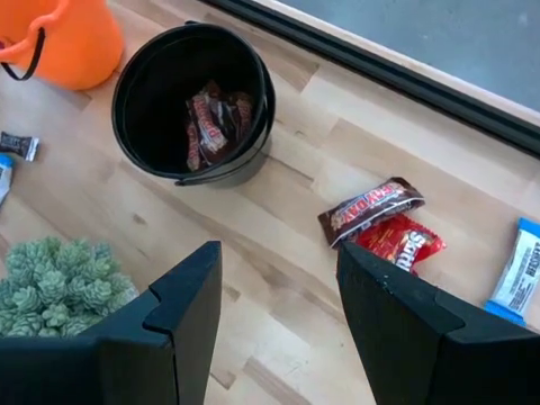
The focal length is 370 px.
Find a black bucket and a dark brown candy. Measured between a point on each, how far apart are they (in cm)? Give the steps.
Black bucket: pixel (197, 54), depth ≈ 36.4 cm
Dark brown candy: pixel (395, 197), depth ≈ 34.8 cm
Difference in the image plane ≈ 23.8 cm
Depth difference = 36.4 − 34.8 = 1.6 cm
Total distance = √(difference in the image plane² + depth difference²) = √(23.8² + 1.6²) = 23.9 cm
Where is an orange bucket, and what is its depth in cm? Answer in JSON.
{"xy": [55, 37], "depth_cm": 37.1}
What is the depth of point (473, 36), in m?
1.207
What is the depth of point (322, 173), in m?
0.394
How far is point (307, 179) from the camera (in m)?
0.396
